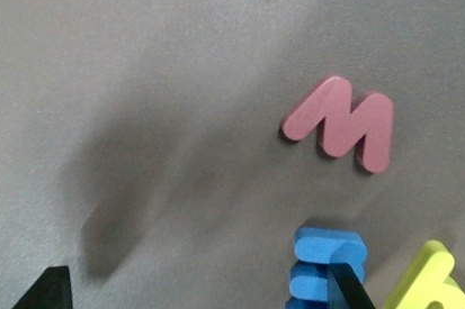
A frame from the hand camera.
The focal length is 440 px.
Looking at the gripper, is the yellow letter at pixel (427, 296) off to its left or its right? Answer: Right, I think.
